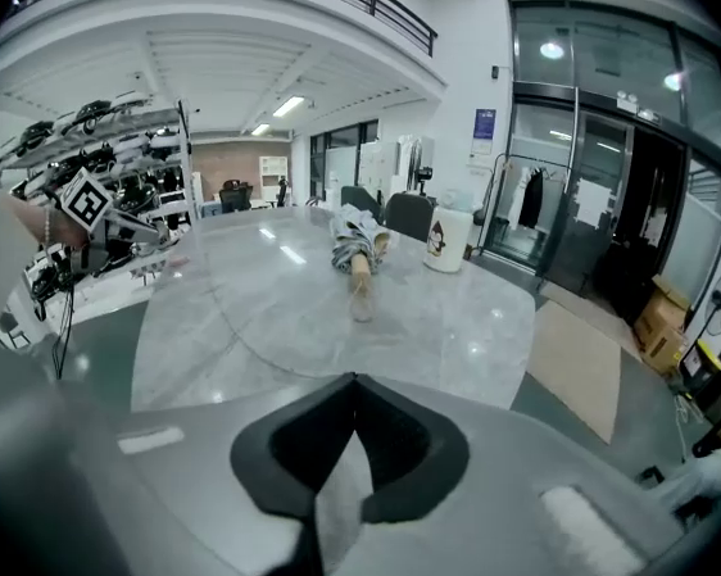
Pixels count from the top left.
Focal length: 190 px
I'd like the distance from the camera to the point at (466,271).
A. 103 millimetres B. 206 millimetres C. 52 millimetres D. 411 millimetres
D
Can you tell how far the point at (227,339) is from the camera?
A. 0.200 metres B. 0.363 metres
A
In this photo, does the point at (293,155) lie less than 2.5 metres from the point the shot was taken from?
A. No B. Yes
A
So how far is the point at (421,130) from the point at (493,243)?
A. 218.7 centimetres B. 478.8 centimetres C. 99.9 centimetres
A
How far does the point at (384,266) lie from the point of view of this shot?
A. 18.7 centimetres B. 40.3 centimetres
B
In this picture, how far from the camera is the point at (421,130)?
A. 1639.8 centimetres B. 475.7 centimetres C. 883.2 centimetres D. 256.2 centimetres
D
